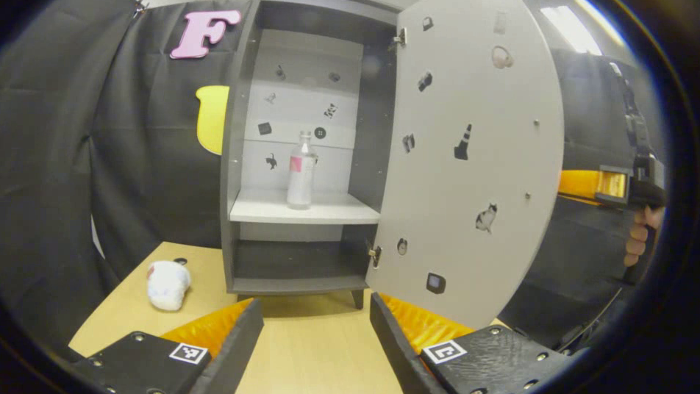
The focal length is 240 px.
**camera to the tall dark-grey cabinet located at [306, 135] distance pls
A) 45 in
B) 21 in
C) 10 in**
B) 21 in

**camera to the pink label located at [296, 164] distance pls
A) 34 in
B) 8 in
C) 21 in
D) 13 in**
C) 21 in

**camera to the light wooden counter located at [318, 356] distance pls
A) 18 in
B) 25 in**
A) 18 in

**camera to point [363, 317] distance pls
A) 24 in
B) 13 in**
A) 24 in

